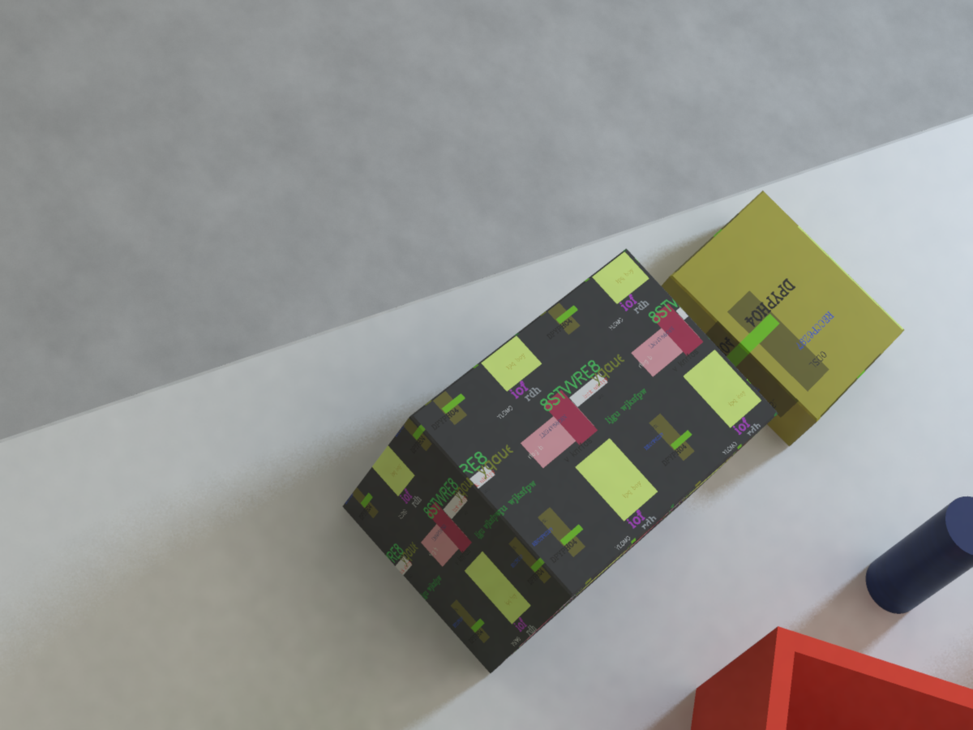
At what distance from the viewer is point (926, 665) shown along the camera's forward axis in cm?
97.6

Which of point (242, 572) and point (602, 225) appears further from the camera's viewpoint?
point (602, 225)

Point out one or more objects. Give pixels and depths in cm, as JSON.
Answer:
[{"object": "cylinder", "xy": [924, 560], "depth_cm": 94.3}]

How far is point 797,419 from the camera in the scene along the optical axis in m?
0.99

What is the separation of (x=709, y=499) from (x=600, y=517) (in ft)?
0.45

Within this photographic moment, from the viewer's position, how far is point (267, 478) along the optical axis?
90.7 cm

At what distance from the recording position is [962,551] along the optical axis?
925mm

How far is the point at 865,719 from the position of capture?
0.91 metres

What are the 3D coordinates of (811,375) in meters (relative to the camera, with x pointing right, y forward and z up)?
(0.141, 0.988, -0.004)

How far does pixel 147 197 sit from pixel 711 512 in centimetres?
95.5

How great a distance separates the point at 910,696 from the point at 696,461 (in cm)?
12.5

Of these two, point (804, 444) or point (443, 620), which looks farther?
point (804, 444)

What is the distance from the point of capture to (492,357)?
863mm

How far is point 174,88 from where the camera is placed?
6.189 ft

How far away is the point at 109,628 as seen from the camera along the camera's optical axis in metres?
0.86

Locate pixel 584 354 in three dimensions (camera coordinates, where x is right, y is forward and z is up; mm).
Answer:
(38, 878, 4)

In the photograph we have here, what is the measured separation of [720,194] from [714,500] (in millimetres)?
1088

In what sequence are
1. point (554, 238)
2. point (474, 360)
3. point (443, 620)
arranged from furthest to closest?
point (554, 238) → point (474, 360) → point (443, 620)
